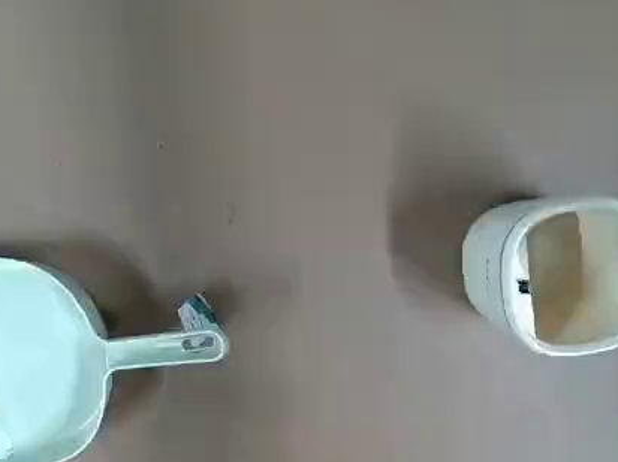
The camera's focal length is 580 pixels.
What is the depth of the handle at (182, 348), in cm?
56.1
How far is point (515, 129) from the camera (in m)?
0.579
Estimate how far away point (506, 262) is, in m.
0.479
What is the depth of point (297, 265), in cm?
60.2
